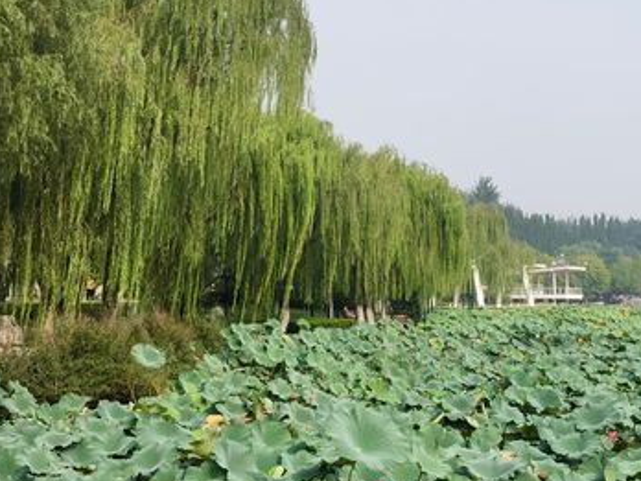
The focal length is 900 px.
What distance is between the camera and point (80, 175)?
12027mm

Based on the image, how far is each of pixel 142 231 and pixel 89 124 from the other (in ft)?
5.54

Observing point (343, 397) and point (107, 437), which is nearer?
point (107, 437)

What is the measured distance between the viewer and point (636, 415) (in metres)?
4.88

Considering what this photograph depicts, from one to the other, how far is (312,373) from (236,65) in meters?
7.12

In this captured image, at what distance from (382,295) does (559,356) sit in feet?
50.7

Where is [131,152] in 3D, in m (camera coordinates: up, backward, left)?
(1.22, -12.41, 2.59)

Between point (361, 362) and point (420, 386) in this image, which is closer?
point (420, 386)

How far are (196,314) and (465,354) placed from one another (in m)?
5.89

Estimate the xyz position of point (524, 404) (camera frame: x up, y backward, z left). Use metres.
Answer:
(-1.08, -5.98, -1.34)

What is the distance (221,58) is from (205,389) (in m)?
8.52

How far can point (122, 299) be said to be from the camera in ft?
44.4

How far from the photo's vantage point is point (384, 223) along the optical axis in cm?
2177

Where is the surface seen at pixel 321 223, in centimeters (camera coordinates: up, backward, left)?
(37, -1991, -2)

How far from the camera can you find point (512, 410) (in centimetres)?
524

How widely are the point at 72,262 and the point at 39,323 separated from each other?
35.4 inches

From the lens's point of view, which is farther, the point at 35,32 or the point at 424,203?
the point at 424,203

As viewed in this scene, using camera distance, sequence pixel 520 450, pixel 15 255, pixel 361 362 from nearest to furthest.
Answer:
pixel 520 450 → pixel 361 362 → pixel 15 255

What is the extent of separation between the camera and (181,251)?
13.8 m

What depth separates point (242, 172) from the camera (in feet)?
51.7

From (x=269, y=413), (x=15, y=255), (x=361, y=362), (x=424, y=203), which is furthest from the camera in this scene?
(x=424, y=203)

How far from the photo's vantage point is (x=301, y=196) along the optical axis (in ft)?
54.5

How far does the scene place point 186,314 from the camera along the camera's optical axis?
45.9ft
